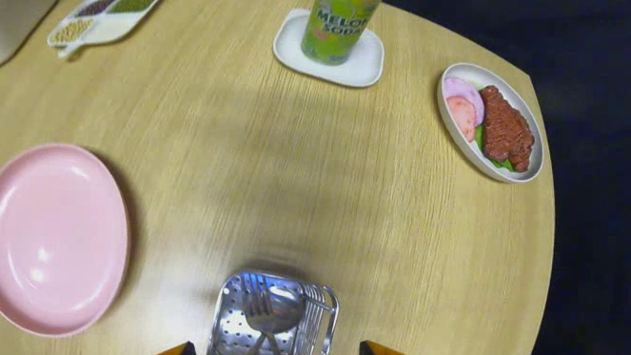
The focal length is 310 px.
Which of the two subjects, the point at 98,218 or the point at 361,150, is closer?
the point at 98,218

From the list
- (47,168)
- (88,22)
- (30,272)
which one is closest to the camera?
(30,272)

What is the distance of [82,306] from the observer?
0.203 meters

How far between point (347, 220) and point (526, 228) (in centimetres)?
27.8

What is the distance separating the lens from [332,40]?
32.0 cm

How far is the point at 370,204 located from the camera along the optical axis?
12.58 inches

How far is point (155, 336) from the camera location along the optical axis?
0.220 m

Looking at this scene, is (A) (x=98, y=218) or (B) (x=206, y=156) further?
(B) (x=206, y=156)

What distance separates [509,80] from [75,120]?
677mm

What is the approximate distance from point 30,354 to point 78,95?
344mm

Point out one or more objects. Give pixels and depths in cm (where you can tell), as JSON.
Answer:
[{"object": "round light-wood table", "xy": [235, 156], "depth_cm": 30.3}, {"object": "wire cutlery holder", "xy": [237, 342]}, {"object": "empty pink round plate", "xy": [50, 237], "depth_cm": 21.8}]

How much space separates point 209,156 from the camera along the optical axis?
0.296 m

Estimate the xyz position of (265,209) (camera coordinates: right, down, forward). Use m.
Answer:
(-0.048, 0.035, 0.292)

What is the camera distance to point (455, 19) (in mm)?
520

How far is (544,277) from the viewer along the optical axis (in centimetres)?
35.0

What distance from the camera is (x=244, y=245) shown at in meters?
0.274

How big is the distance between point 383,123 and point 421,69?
0.141 metres

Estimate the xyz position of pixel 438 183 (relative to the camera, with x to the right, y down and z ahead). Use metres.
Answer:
(0.145, 0.003, 0.349)
